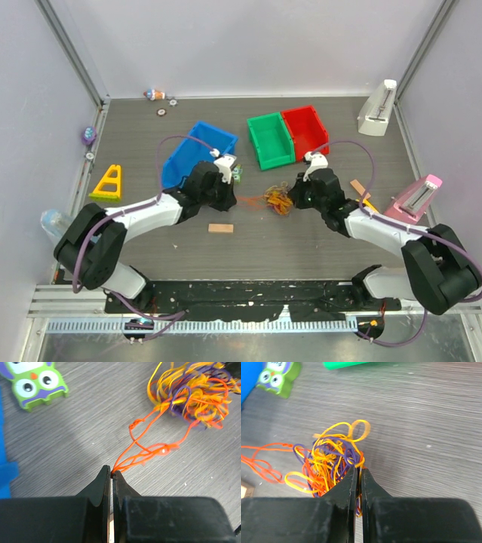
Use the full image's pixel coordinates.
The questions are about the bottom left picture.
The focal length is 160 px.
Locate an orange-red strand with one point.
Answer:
(144, 446)

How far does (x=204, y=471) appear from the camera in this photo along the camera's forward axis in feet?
0.819

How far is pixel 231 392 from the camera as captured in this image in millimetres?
258

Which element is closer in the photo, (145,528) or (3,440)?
(145,528)

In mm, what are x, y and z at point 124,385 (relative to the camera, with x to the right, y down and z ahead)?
(5, -83, 202)

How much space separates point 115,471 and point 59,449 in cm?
8.5

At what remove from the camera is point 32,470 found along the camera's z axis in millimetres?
173

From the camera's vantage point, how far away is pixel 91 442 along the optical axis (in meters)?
0.192

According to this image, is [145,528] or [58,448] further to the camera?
[58,448]

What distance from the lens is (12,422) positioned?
165mm

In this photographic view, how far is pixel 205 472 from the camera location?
0.250 metres

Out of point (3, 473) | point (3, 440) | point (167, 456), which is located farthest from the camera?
point (167, 456)

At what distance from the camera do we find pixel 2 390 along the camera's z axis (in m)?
0.160

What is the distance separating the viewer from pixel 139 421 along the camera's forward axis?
0.683 ft

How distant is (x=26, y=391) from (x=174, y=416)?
18.1 cm

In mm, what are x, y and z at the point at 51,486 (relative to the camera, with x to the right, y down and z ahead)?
(-78, 38, 180)

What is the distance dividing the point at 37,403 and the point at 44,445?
0.044m

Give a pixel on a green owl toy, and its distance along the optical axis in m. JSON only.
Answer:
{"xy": [36, 382], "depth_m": 0.154}

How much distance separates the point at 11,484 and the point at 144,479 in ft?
0.511
